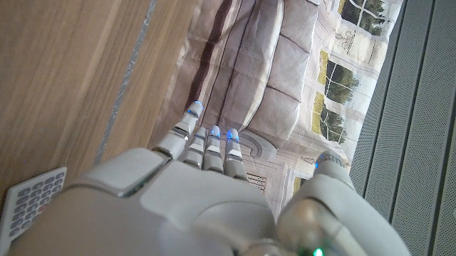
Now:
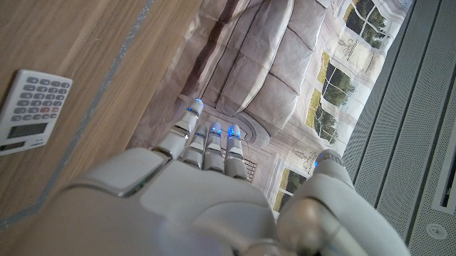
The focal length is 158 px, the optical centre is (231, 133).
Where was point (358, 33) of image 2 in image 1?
[356, 23]
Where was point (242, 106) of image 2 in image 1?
[244, 124]
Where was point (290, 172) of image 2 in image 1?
[301, 180]
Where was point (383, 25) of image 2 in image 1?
[382, 10]
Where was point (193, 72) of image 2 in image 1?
[190, 98]
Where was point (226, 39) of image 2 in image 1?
[218, 59]
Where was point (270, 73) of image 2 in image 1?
[268, 86]
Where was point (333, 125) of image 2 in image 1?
[340, 124]
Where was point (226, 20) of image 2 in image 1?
[215, 39]
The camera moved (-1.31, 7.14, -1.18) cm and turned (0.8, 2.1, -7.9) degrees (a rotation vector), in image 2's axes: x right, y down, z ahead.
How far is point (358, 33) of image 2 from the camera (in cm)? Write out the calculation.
Match in image 1: (356, 23)
Lens distortion: small, but non-square pixels can throw off triangulation
Depth by eye ≈ 75.5 cm
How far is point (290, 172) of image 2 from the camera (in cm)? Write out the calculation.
Match in image 1: (301, 180)
Lens distortion: small
Corrected for the turn = (301, 180) rotated by (-0.8, -2.1, 7.9) degrees = (287, 190)
Shift in y = 190 − 172 = 18 px
Pixels from centre = 190 − 133 = 57 px
Depth = (focal length × move down − pixels from centre × move ahead) ÷ shift = (158 × 7.14 − 57 × (-1.18)) ÷ 18 = (1128.12 − (-67.26)) ÷ 18 = 1195.38 ÷ 18 = 66.4 cm
